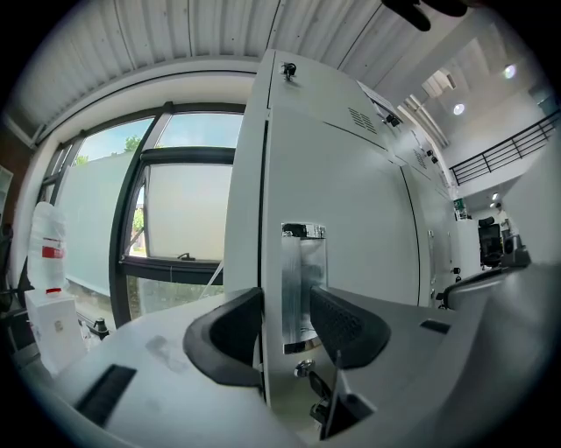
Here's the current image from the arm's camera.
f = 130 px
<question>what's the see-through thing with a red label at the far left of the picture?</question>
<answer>it's a big water bottle.</answer>
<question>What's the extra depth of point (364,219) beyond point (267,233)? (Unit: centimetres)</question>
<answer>2.9</answer>
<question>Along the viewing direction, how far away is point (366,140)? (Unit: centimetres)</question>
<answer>20.1</answer>
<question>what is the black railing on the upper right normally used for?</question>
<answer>keeping people from falling off</answer>
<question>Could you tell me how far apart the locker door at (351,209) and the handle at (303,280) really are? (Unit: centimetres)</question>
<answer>8.9</answer>
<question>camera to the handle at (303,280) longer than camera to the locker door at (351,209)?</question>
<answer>No</answer>
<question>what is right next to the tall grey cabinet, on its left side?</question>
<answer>a window with dark frames</answer>
